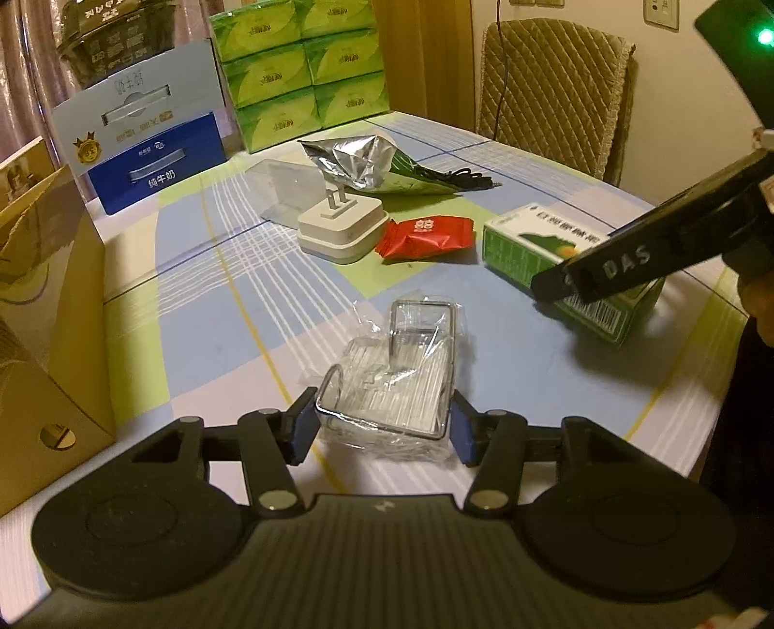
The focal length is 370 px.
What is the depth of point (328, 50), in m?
0.47
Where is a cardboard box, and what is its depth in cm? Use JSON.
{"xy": [159, 92], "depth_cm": 38.7}
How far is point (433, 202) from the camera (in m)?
0.33
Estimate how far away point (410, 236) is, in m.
0.26
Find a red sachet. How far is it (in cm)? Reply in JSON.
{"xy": [428, 236], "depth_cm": 25.7}
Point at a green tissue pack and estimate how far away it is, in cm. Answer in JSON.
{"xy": [342, 55], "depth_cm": 48.6}
